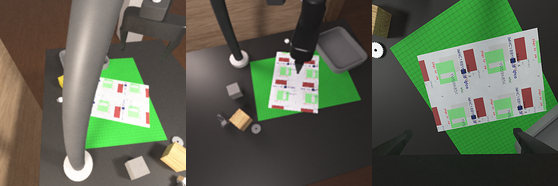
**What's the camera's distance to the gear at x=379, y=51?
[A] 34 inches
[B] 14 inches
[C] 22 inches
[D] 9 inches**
B

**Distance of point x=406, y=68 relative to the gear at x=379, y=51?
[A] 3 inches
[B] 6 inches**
A

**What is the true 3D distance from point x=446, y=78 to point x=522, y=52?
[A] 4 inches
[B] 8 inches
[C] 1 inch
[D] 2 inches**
B

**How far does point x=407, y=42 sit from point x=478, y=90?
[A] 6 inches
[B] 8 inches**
B

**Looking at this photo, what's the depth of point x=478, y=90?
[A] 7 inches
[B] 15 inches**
B

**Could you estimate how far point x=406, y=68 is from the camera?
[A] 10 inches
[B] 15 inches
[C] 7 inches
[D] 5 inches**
B

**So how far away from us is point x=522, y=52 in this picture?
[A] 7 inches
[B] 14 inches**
B

